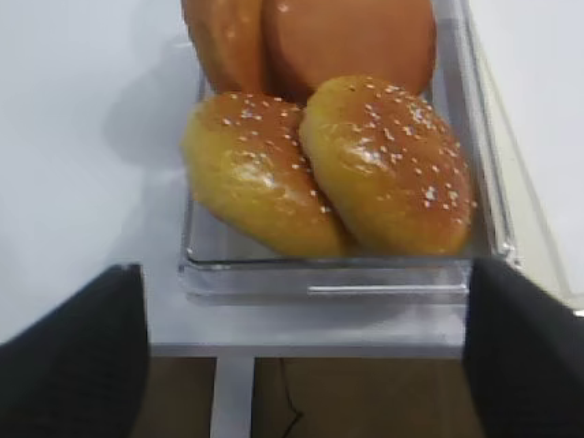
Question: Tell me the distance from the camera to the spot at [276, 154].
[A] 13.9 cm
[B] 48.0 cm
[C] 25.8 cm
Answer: [C]

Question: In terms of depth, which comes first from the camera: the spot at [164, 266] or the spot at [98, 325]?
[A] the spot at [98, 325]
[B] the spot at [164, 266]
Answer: [A]

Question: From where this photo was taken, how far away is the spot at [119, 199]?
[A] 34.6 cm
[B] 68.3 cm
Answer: [A]

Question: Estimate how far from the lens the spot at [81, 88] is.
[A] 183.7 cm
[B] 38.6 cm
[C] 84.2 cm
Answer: [B]

